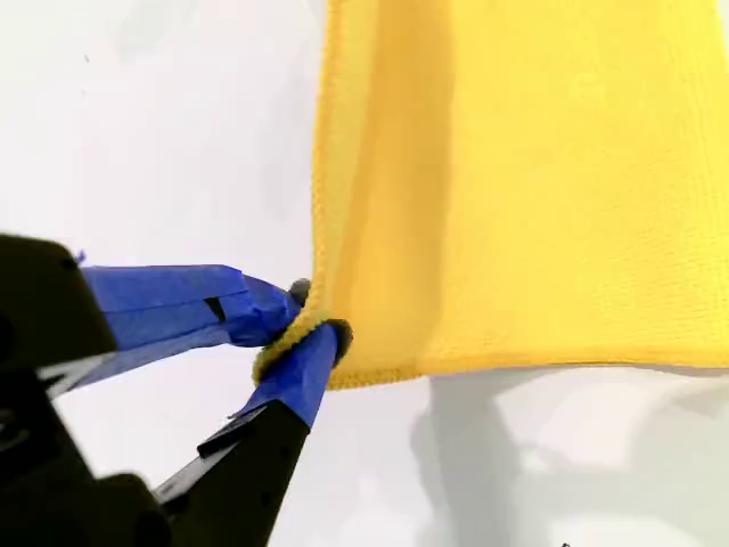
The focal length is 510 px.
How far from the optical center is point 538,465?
0.654 ft

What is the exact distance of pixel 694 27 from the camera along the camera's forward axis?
16.7 centimetres

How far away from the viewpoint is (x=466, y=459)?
219 mm

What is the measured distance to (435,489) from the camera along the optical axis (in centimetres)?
22.9

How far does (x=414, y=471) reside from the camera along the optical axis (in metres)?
0.237

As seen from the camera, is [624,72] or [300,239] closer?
[624,72]

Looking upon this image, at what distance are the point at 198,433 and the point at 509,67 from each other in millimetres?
280

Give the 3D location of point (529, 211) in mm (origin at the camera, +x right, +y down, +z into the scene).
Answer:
(59, -23, 190)

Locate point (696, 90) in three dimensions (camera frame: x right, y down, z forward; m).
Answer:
(0.107, -0.060, 0.169)

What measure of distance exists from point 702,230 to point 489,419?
0.345 feet

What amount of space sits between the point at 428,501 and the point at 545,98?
17.7cm

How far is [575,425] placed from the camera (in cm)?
19.0

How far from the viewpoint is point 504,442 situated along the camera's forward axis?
0.209 metres

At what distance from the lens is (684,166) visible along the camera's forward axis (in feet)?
0.567

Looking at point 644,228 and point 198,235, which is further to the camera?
point 198,235

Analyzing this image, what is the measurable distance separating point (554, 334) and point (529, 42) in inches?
4.41

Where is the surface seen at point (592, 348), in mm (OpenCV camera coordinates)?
(80, 27, 184)

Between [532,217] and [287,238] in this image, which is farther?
[287,238]

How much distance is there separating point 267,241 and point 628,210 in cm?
19.4

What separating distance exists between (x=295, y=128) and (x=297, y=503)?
0.208 m

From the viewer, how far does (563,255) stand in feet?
0.596
